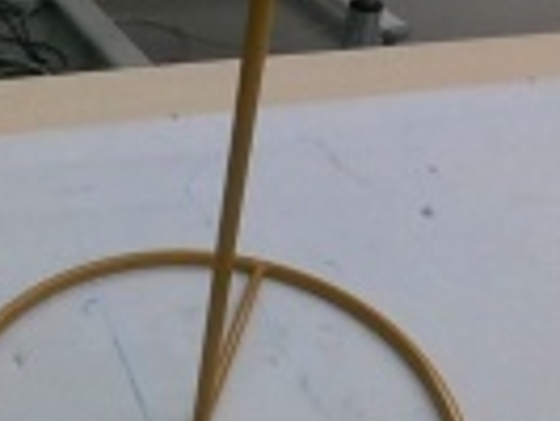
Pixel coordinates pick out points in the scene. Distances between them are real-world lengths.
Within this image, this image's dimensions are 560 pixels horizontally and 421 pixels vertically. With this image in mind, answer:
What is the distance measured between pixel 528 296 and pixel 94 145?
190 millimetres

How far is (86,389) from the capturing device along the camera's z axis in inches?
11.26

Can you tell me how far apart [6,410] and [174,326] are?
2.57 inches

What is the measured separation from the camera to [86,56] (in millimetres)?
1784

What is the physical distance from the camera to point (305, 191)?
0.389 metres

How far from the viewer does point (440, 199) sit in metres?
0.398

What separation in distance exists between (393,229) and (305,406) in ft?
0.352

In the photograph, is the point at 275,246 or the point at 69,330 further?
the point at 275,246

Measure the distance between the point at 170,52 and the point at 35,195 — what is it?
1553 mm

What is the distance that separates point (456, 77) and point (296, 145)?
132 mm

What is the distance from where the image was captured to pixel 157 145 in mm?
404

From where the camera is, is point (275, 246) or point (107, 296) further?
point (275, 246)

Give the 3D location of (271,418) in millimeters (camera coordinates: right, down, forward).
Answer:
(-3, 65, 287)

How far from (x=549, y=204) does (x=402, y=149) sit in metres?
0.068

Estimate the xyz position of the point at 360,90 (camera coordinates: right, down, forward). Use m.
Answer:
(0.040, -0.063, 0.483)

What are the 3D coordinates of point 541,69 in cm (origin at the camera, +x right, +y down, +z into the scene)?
(14.4, -7.9, 52.9)

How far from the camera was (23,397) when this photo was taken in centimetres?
27.9

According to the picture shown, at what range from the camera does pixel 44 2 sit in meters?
1.957

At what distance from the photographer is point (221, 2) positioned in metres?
2.122

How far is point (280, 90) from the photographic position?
47.5 centimetres
